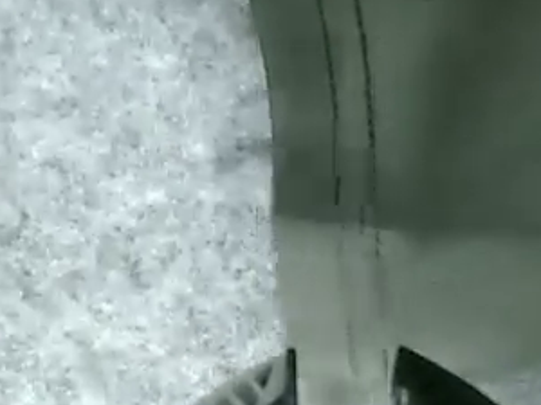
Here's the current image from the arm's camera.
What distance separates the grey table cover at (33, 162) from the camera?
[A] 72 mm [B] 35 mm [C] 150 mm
[C]
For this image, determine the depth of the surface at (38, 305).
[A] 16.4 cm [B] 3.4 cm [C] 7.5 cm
[A]
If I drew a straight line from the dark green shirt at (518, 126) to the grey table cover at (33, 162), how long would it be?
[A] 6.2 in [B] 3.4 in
[B]
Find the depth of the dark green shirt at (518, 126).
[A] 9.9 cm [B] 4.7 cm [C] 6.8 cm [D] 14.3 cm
[D]
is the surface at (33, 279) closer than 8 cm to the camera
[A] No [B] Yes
[A]
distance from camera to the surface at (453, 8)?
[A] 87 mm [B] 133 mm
[B]
